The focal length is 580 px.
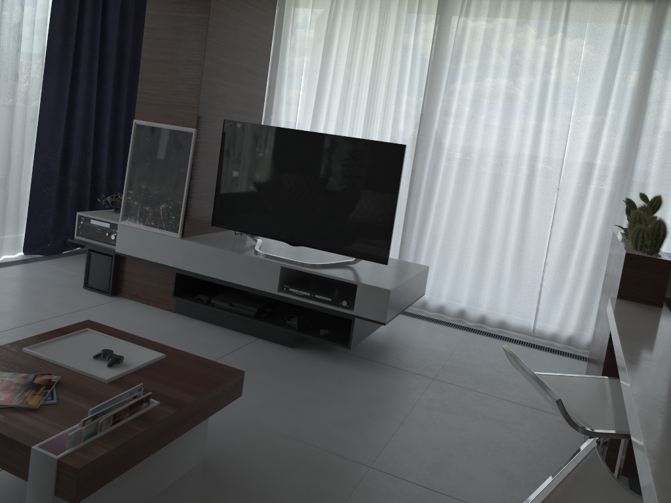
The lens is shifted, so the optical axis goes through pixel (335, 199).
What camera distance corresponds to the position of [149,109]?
3784mm

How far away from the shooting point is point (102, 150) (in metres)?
5.12

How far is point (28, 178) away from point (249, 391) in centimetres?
289

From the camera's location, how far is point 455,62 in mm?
4408

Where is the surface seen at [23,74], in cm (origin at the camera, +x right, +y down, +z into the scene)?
(-236, -94, 437)

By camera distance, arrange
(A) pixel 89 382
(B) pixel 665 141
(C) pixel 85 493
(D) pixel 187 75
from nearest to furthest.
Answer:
(C) pixel 85 493
(A) pixel 89 382
(D) pixel 187 75
(B) pixel 665 141

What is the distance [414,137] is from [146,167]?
81.7 inches

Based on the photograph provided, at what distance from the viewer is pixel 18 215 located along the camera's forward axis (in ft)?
14.8

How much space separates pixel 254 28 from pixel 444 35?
1476mm

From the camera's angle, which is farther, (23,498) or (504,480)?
(504,480)

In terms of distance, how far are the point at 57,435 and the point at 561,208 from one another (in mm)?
3602

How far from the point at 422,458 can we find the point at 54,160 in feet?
12.3

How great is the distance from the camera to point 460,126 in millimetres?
4497

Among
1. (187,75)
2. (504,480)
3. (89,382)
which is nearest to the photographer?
(89,382)

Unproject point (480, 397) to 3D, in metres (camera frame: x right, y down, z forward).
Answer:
(0.79, 1.07, 3.13)

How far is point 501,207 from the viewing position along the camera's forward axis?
173 inches

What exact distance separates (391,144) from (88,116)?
9.63ft

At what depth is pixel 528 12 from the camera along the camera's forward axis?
422cm

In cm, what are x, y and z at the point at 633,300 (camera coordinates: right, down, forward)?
(127, 43, 247)

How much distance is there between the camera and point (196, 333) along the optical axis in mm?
3479

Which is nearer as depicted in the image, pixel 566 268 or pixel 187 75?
pixel 187 75

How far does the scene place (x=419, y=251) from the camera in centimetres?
463

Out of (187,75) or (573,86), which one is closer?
(187,75)
